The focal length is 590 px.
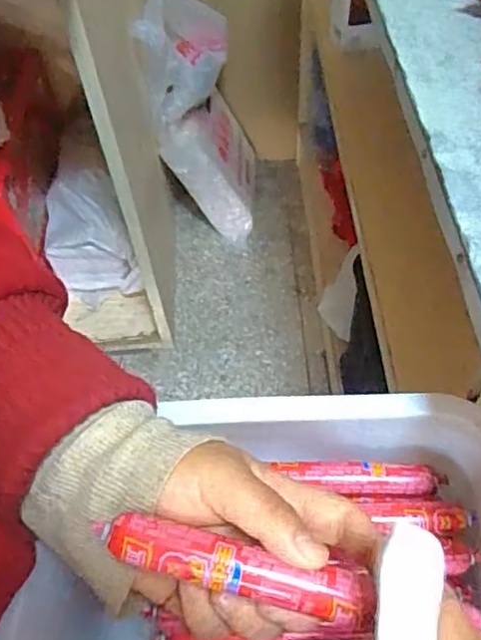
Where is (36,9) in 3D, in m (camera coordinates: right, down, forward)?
(-0.357, -0.557, 1.039)

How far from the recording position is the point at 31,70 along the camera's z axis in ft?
3.76

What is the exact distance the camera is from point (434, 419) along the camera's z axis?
1.093 ft

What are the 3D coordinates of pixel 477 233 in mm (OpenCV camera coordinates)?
(112, -41, 262)

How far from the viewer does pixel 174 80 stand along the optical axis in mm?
1015

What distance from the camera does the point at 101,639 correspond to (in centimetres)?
37.4

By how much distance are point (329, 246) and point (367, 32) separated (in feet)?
1.63

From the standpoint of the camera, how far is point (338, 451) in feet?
1.19

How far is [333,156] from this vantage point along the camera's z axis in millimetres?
1233

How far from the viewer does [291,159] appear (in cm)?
138.5

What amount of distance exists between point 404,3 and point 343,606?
0.37m

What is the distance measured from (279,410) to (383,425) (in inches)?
2.40

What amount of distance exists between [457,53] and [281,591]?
316mm

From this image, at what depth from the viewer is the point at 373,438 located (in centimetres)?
35.2

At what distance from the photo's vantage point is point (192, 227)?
133.7 centimetres

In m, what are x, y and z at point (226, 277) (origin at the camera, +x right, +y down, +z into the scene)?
(-0.024, -0.098, 1.268)
